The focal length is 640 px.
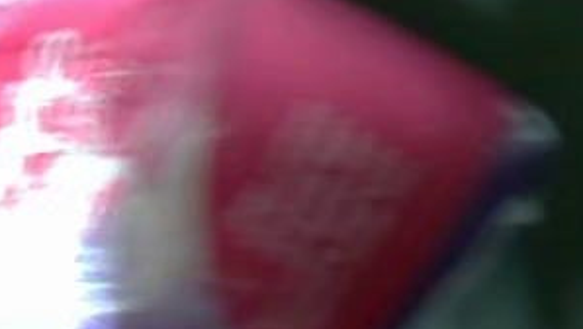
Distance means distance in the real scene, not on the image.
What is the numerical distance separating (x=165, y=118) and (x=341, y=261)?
3.5 cm

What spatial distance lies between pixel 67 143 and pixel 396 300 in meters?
0.057

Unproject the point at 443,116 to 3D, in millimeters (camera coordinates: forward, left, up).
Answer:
(96, -23, 7)

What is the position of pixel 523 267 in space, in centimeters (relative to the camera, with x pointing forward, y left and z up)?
(14.4, -5.3, -2.4)

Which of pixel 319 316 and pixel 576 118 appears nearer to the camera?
pixel 319 316

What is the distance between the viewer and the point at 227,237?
98mm

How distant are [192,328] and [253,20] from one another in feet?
0.159

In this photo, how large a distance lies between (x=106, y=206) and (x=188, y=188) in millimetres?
14

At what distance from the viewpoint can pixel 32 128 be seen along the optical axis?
10.3 cm

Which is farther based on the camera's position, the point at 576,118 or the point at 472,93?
the point at 576,118

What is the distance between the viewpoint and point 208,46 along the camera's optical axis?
0.100 meters

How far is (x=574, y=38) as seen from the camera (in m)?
0.144

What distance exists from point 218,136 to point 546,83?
0.084 metres

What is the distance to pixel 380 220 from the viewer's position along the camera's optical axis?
9.6cm

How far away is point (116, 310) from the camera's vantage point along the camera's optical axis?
0.099 m

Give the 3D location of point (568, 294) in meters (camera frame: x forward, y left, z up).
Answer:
(0.143, -0.063, -0.030)

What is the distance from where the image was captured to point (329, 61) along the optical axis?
0.322 feet

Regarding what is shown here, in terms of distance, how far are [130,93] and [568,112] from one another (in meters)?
0.098

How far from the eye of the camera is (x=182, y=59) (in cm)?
10.1

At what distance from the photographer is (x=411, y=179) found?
3.78 inches
